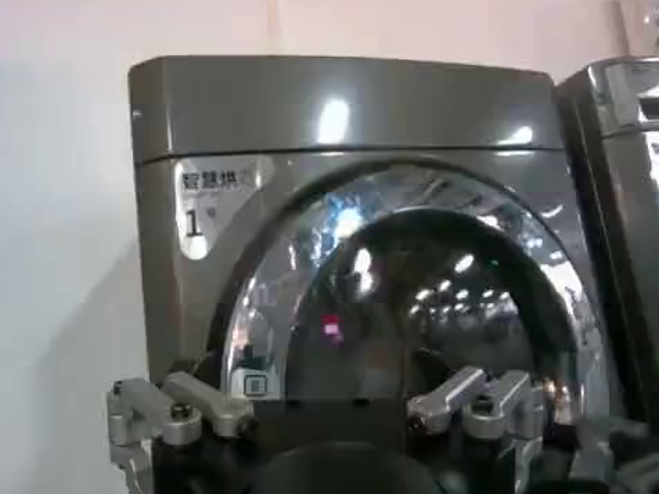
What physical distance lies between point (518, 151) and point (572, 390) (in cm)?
35.3

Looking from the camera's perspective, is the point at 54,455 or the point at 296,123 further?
the point at 54,455

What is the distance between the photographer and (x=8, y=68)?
1.11 meters

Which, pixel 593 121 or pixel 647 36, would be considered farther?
pixel 647 36

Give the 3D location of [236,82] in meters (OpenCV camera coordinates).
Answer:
(-0.121, -0.211, 0.582)

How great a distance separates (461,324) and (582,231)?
250 millimetres

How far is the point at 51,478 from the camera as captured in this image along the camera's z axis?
38.52 inches

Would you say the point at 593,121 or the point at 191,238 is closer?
the point at 191,238

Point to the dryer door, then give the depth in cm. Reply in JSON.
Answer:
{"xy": [411, 312], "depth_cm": 64.9}

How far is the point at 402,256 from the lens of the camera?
0.65 m

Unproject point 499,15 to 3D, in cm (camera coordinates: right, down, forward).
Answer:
(66.2, -90.8, 184.4)

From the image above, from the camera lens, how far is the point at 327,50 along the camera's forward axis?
1.50 metres

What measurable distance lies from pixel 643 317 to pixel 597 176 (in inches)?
9.46

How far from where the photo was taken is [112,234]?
112.8 cm

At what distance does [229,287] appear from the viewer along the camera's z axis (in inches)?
20.80

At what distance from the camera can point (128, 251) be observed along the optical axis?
1134 mm

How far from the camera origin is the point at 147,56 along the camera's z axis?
1254 mm

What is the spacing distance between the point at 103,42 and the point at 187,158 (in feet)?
3.04
